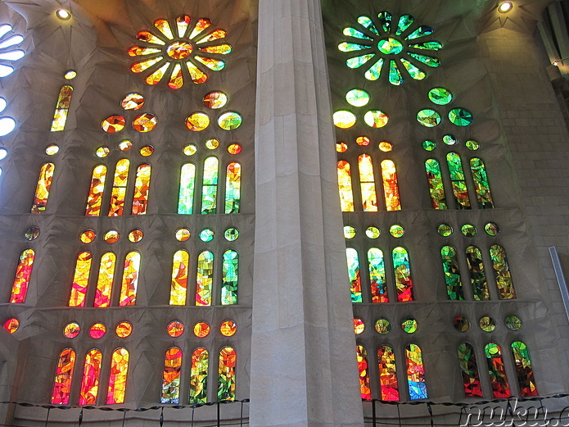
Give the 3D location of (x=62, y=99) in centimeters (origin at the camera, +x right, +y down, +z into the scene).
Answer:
(-716, -367, 1988)

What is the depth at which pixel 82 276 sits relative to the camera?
1688cm

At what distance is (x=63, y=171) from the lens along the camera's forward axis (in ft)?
58.8

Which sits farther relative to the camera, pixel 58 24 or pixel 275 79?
pixel 58 24

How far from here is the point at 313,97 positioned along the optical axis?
864cm

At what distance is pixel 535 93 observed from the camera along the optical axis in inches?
719

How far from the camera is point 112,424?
14588 millimetres

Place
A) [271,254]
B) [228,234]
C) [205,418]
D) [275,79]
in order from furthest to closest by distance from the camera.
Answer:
[228,234]
[205,418]
[275,79]
[271,254]

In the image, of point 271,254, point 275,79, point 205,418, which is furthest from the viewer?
point 205,418

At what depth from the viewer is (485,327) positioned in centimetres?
1601

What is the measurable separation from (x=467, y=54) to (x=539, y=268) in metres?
7.66

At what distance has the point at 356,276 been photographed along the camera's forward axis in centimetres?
1685

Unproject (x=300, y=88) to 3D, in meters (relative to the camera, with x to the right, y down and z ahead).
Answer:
(0.22, -1.76, 8.72)

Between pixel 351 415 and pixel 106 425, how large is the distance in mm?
10006

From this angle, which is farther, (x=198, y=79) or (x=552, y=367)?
(x=198, y=79)

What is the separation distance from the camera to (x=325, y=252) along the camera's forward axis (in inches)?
289

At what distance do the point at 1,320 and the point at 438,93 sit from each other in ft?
47.6

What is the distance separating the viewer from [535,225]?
16050 millimetres

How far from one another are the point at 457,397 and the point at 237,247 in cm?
684

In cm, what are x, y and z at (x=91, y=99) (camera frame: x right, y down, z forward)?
(-605, -356, 1930)

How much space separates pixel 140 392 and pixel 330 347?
959 centimetres

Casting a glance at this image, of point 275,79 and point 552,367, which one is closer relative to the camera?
point 275,79

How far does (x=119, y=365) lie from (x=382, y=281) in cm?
725
